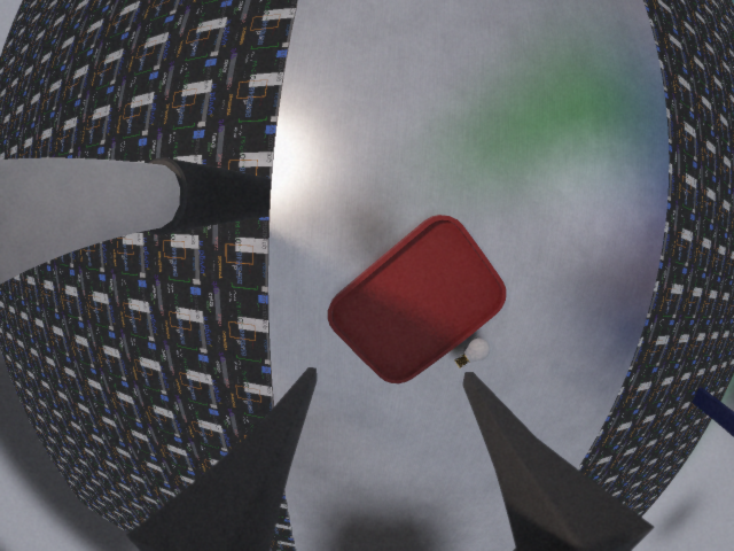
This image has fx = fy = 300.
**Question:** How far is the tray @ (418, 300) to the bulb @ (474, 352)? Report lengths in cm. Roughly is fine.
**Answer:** About 9cm.

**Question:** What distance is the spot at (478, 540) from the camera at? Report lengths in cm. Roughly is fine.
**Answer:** Roughly 45cm.

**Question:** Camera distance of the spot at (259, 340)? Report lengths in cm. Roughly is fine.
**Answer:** Its depth is about 131cm.

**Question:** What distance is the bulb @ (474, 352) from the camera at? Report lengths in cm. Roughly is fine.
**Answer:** Looks like 30cm.

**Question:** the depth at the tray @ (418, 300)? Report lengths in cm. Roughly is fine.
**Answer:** It's roughly 31cm from the lens.

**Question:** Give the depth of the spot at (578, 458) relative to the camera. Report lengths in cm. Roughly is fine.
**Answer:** 38cm.

